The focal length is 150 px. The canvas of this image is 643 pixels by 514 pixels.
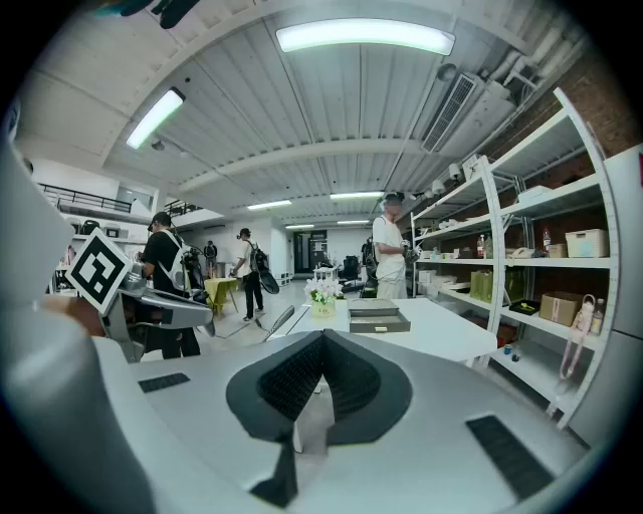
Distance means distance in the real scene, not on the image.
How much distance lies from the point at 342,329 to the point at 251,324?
2312 mm

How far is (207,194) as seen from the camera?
3297mm

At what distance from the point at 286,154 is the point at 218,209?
3215mm

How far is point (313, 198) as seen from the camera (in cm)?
415.8

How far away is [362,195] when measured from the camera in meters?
3.235

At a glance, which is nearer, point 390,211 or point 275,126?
point 390,211

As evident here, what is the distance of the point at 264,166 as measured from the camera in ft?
7.552

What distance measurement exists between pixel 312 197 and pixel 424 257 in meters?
3.207

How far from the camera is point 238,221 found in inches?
186.50

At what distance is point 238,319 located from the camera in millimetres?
2433

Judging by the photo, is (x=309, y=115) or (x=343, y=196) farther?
(x=343, y=196)

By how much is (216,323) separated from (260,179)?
3.036 m

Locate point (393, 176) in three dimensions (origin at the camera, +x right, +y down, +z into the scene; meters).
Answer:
(1.595, -1.824, 3.033)

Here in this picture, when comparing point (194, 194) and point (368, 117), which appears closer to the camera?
point (368, 117)

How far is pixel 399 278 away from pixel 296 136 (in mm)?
2402

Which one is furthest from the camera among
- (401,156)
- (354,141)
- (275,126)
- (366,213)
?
(366,213)

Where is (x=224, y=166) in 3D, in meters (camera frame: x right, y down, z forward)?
(-1.873, -1.728, 2.355)

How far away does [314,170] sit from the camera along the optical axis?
2.879 meters

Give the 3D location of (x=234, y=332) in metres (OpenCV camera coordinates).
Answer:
(-1.326, 1.148, 1.963)

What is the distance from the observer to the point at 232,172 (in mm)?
2344

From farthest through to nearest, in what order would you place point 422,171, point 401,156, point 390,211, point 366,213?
point 366,213, point 422,171, point 401,156, point 390,211

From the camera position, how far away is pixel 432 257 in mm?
2181

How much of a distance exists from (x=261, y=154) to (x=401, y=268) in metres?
2.780
